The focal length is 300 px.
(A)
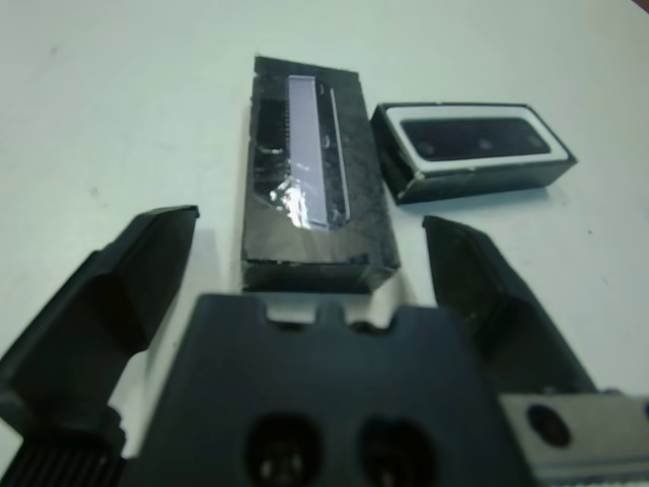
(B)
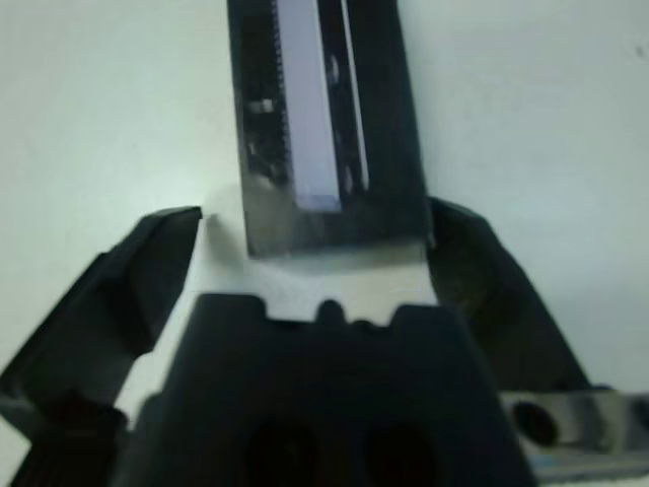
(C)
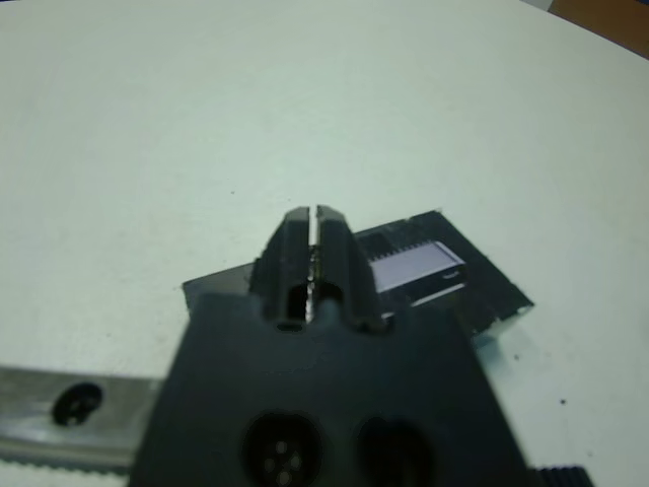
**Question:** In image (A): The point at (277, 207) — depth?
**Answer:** About 104 mm

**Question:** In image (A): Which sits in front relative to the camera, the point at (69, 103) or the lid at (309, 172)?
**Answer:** The lid at (309, 172)

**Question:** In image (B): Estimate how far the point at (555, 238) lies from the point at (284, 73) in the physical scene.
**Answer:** About 110 mm

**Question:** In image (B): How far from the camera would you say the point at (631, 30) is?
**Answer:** About 110 mm

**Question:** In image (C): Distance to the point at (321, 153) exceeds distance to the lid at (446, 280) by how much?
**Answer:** About 62 mm

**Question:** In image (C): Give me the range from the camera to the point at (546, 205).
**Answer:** About 152 mm

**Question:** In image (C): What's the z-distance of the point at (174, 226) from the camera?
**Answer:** About 121 mm

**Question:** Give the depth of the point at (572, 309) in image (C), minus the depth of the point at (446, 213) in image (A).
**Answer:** -37 mm

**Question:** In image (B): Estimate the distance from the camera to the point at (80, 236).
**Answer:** About 115 mm

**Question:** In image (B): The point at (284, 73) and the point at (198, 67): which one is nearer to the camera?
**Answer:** The point at (284, 73)

